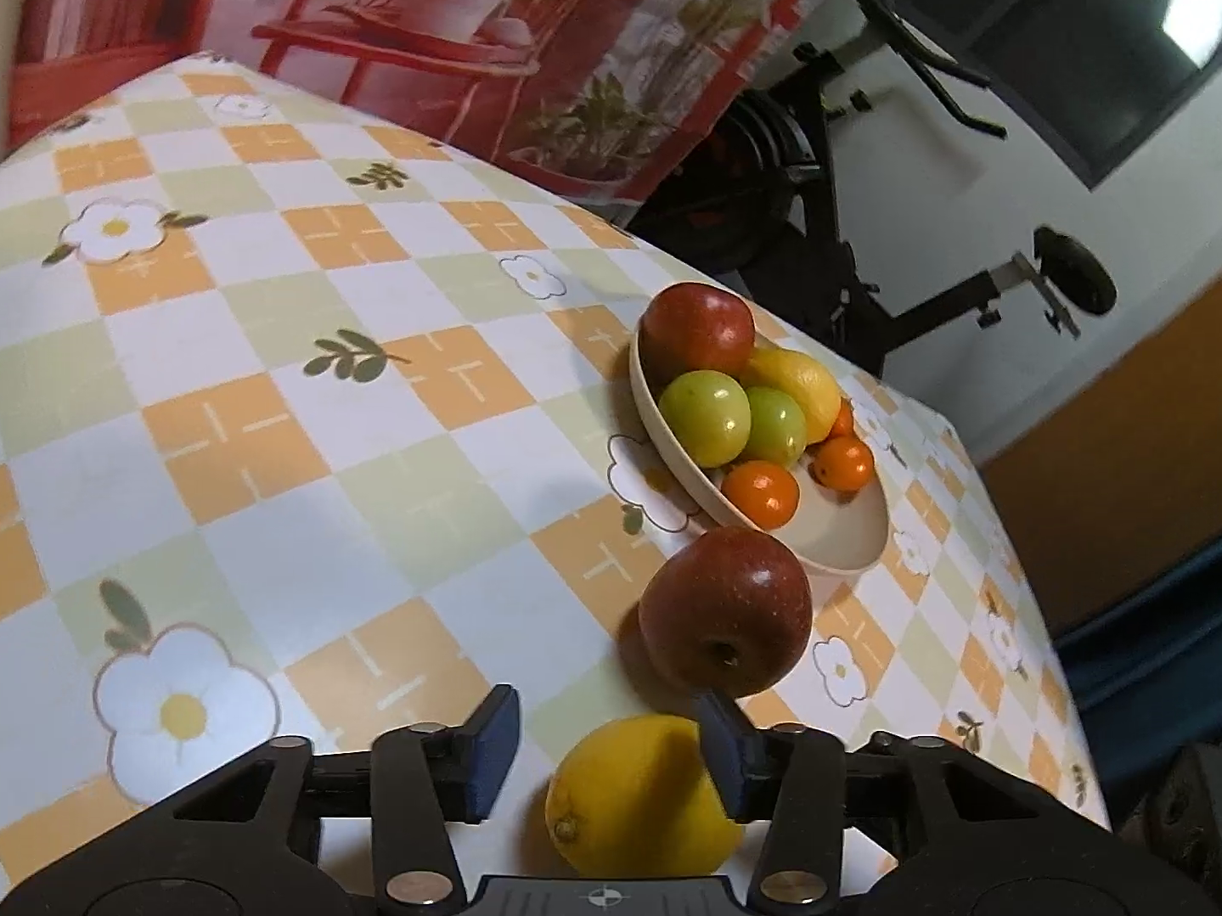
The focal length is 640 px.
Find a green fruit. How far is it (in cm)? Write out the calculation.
Pixel: (706, 407)
Endpoints: (680, 375), (738, 453)
Size in pixels = sqrt((738 - 680)^2 + (453 - 375)^2) = 97 px
Real size ≈ 4.7 cm
Depth = focal length * real size / size in pixels = 640 * 4.7 / 97 = 31.0 cm
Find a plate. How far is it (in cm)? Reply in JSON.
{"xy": [833, 534], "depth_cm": 37.3}
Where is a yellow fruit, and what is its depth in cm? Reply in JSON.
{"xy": [630, 806], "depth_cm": 14.7}
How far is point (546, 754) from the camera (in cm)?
20.7
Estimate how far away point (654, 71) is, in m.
0.893
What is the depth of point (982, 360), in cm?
130.0
